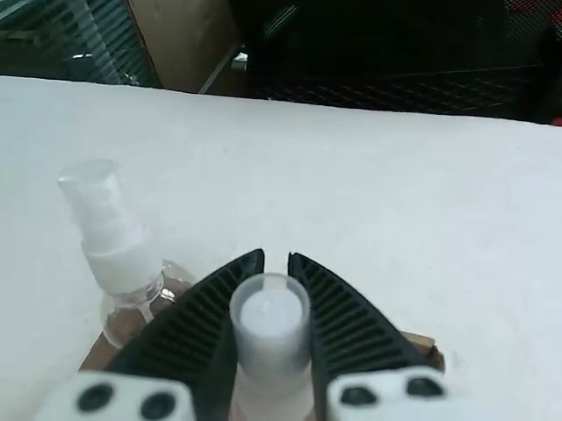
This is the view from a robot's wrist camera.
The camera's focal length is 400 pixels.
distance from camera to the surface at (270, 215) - 30.4 cm.
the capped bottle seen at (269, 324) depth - 10.6 cm.
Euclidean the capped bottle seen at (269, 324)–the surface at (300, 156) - 24.9 cm.
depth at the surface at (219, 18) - 112.7 cm.
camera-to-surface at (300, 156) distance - 34.3 cm.
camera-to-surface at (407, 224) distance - 28.5 cm.
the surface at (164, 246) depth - 29.6 cm.
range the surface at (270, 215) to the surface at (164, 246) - 8.2 cm.
